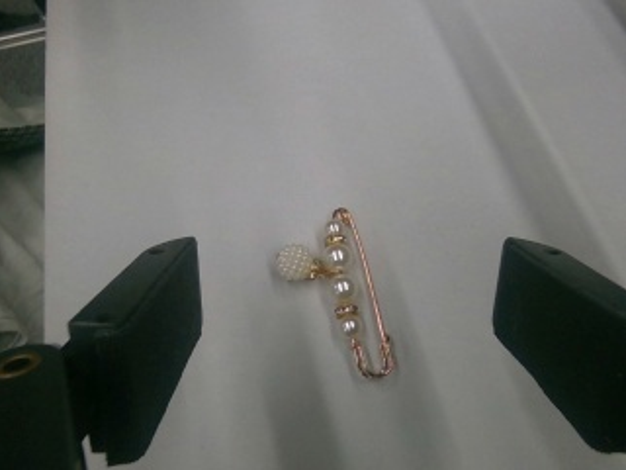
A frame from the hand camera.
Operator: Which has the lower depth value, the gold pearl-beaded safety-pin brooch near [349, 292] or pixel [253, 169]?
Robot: the gold pearl-beaded safety-pin brooch near [349, 292]
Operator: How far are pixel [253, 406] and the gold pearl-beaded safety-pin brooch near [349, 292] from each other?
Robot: 4.6 cm
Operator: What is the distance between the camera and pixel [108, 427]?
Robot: 6.5 cm
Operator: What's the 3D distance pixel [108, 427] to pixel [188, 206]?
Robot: 10.1 cm
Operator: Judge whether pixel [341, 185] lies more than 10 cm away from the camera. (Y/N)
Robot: Y
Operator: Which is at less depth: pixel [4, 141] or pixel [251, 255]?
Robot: pixel [251, 255]
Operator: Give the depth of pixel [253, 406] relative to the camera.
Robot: 13.0 cm
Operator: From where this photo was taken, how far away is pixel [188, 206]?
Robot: 15.6 cm
